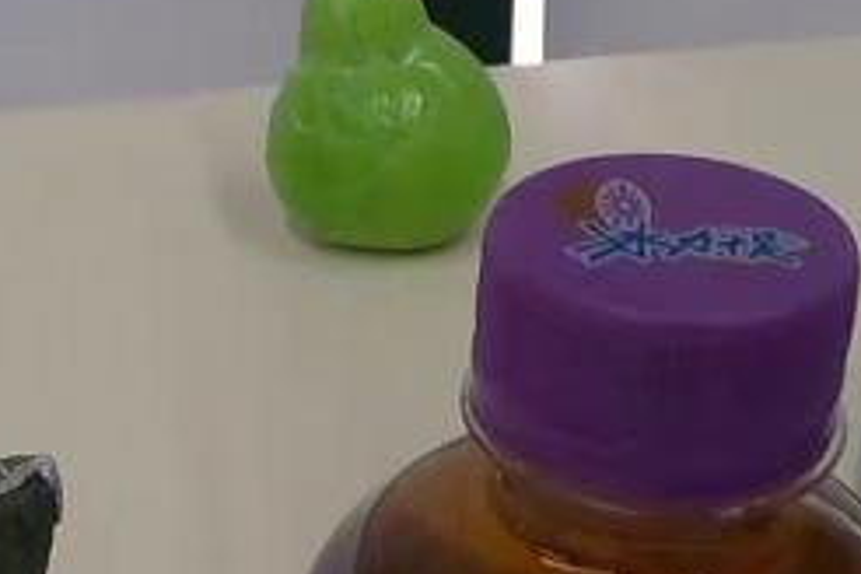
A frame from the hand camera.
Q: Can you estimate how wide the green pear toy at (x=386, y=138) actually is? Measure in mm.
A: about 68 millimeters
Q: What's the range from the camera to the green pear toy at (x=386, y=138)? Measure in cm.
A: about 40.4 centimeters
